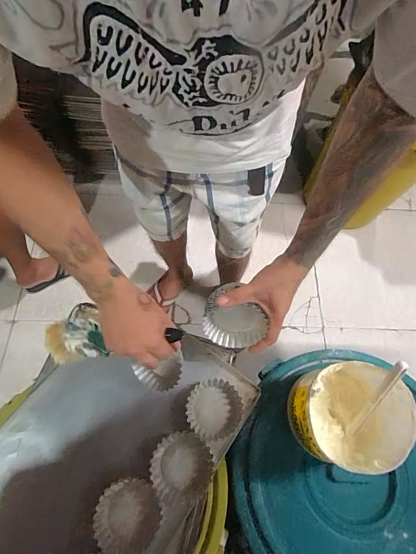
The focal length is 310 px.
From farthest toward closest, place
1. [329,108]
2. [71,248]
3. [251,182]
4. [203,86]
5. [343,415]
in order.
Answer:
[329,108] → [251,182] → [343,415] → [71,248] → [203,86]

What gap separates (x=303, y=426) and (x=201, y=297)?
0.780 m

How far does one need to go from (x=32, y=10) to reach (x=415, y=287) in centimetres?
153.4

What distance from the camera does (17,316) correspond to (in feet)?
3.759

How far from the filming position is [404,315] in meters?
1.249

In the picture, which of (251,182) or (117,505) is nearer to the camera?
(117,505)

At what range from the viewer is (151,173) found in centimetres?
59.2

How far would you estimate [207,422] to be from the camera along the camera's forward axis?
0.531 metres

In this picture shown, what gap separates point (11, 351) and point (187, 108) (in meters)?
1.121

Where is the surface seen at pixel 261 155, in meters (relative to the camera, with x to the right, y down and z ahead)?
(0.102, -0.232, 0.584)

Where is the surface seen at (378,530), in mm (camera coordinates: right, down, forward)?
(289, 429, 517)

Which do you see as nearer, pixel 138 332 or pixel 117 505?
pixel 138 332

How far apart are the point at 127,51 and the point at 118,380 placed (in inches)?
19.71

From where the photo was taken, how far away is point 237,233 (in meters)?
0.766

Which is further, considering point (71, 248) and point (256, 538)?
point (256, 538)

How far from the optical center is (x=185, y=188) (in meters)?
0.670

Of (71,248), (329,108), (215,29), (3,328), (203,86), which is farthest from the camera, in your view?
(329,108)

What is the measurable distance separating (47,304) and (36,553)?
2.933 ft

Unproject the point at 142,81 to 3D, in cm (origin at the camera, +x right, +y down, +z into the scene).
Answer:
(-6.2, -18.4, 28.7)

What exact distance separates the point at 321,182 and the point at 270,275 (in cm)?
14.0

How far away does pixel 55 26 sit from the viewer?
0.225 metres

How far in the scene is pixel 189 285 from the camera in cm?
123.6

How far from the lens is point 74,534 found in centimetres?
45.0
